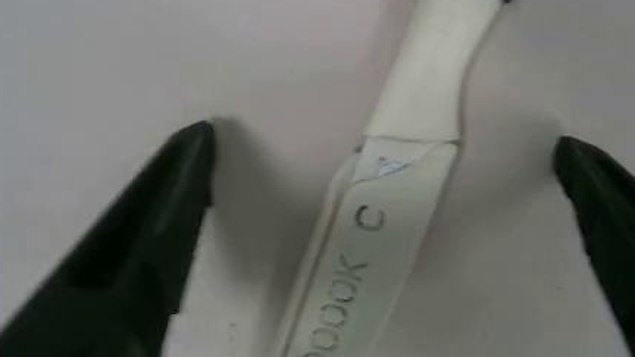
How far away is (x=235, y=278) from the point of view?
140 mm

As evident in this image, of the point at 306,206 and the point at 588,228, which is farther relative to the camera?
the point at 306,206

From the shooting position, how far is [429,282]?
5.43 inches

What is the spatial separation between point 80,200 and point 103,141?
0.02 m

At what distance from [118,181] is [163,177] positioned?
0.127 ft

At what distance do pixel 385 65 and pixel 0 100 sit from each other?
10.2 cm

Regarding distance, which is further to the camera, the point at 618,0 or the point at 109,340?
the point at 618,0

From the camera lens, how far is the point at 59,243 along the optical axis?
13.9 cm

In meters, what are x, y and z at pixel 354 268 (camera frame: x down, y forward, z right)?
(0.024, 0.130, 0.010)

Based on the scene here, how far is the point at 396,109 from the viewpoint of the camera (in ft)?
0.40

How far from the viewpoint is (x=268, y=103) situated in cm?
12.9

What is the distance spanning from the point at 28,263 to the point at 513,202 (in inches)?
5.35

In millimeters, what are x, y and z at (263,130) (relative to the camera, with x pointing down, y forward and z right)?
(-13, 131, -14)

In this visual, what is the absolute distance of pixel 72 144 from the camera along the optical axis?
0.439 ft

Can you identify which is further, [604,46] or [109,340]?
[604,46]

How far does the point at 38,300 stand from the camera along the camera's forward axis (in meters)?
0.07

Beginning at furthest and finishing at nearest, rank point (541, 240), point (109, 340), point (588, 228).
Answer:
point (541, 240) → point (588, 228) → point (109, 340)

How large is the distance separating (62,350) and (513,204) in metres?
0.11

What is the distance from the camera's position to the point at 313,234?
0.433 ft

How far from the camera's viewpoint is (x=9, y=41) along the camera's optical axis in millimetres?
130

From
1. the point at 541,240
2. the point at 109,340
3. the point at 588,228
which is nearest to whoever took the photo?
the point at 109,340

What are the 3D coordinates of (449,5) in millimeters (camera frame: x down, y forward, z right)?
(-42, 114, 32)

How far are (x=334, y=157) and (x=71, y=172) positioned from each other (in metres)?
0.07
